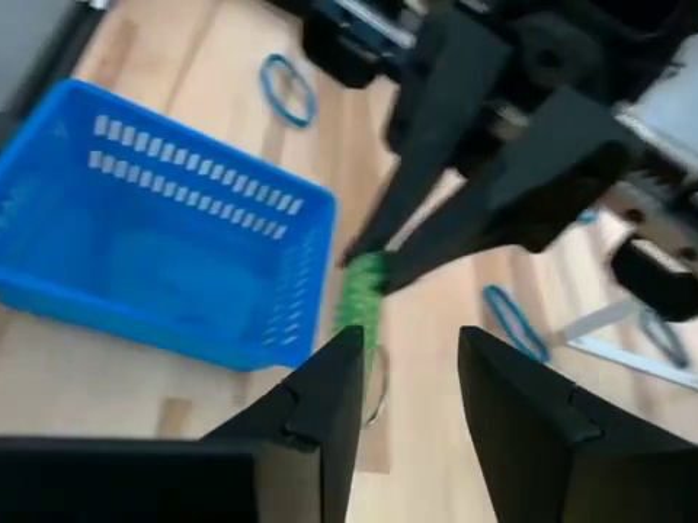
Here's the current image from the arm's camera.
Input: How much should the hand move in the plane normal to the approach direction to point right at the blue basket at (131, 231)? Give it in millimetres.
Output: 148 millimetres to the left, 23 millimetres down
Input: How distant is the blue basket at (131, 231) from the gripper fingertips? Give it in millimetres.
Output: 223 millimetres
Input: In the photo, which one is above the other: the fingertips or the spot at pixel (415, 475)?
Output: the fingertips
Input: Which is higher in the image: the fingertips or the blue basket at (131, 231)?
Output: the blue basket at (131, 231)
